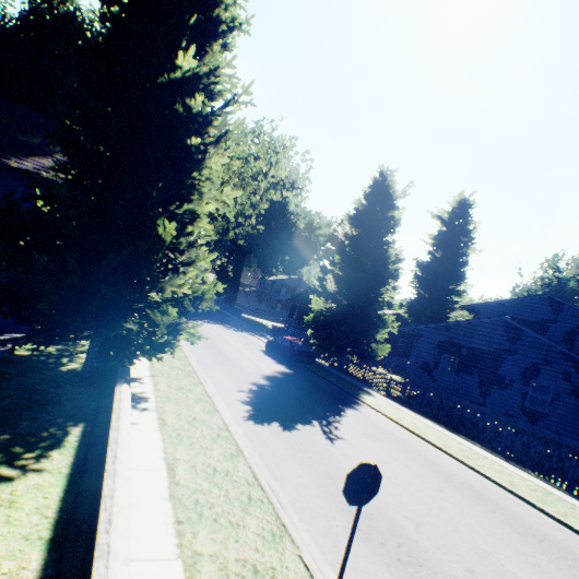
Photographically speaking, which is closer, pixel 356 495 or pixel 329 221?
pixel 356 495

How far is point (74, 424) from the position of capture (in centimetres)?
767

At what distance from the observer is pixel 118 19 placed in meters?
8.99

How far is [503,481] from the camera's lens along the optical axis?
1172 centimetres

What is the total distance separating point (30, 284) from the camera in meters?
7.61

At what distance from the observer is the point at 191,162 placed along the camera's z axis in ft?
34.4

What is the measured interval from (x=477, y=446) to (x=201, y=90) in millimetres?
17683

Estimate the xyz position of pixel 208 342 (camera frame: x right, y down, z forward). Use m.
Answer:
(-5.58, 3.66, 23.53)

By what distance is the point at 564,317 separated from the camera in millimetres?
27873

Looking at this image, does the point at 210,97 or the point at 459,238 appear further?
the point at 459,238

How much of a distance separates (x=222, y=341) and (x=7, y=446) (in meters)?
19.5

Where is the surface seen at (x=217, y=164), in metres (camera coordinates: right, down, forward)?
(-2.32, -4.00, 11.38)

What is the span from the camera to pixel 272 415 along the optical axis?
1213 cm

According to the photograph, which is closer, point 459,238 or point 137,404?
point 137,404

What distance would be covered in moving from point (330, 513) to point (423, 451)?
7.26m

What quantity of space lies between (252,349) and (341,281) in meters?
8.35

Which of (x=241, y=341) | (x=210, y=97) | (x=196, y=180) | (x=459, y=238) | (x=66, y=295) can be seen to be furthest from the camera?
(x=459, y=238)

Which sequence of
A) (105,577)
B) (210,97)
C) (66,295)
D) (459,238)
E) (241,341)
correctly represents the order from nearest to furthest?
(105,577) → (66,295) → (210,97) → (241,341) → (459,238)

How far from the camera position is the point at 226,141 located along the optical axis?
11.4 m

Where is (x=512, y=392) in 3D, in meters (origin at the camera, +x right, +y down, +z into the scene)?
(12.92, 6.04, 20.51)

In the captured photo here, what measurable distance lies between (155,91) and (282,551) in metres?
11.2

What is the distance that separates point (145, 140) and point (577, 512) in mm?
17505

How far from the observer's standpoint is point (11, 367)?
988cm
